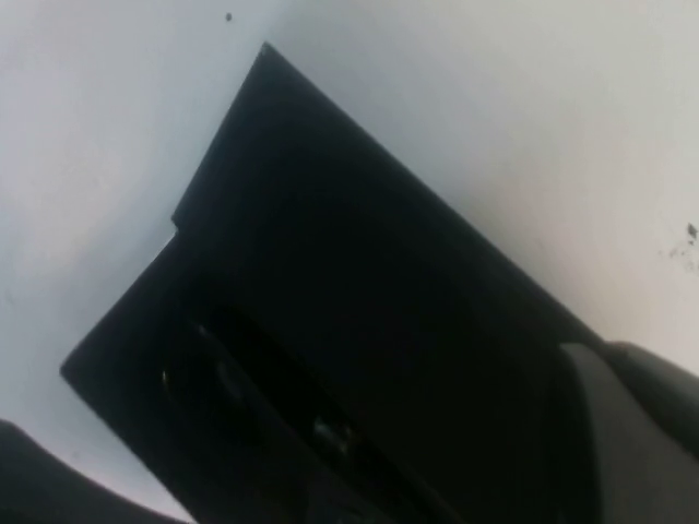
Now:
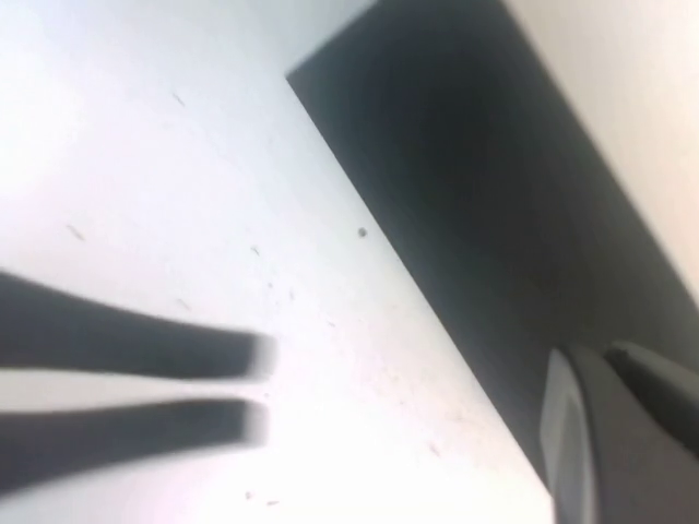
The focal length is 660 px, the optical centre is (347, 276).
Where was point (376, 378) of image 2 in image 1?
out of view
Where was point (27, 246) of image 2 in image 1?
out of view
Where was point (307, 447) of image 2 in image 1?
out of view
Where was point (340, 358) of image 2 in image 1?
out of view
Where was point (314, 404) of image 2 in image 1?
out of view
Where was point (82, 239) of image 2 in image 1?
out of view
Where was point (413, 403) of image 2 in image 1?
out of view
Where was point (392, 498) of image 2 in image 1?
out of view
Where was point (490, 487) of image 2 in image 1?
out of view
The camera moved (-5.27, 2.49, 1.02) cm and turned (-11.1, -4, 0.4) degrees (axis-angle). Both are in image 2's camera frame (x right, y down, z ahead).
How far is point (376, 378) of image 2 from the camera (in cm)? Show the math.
In image 1: out of view, so can't triangulate
Depth ≈ 27.8 cm
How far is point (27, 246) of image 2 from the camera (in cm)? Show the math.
In image 1: out of view, so can't triangulate
Depth ≈ 32.7 cm
